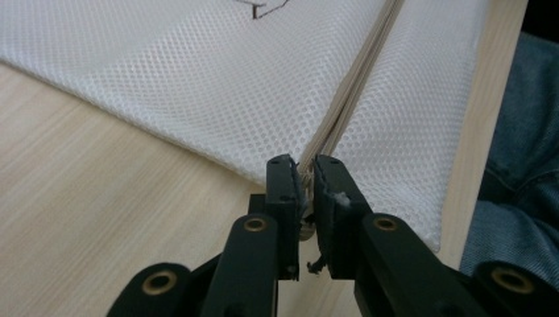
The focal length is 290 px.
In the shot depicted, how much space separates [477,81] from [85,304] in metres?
0.264

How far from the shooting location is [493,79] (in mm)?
202

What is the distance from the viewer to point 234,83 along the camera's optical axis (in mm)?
183

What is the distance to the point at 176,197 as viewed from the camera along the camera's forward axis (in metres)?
0.146

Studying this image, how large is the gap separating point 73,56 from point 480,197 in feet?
1.207

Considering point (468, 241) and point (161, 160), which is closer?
point (161, 160)

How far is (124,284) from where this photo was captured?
125mm

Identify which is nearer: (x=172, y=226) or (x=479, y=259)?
(x=172, y=226)

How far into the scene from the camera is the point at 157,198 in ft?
0.476

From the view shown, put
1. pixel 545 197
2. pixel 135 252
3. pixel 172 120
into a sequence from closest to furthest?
1. pixel 135 252
2. pixel 172 120
3. pixel 545 197

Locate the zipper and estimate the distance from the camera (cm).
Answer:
[356,79], 17.4 cm

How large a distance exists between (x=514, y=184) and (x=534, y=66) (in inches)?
4.65

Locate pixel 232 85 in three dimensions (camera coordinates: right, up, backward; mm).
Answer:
(-30, 47, -182)

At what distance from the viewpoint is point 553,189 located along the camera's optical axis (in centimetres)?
23.4

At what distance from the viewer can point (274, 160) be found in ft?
0.362

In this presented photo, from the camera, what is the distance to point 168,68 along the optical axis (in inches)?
7.33

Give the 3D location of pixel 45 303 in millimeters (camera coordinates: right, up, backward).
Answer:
(-99, -61, -120)

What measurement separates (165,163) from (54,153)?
0.060 meters
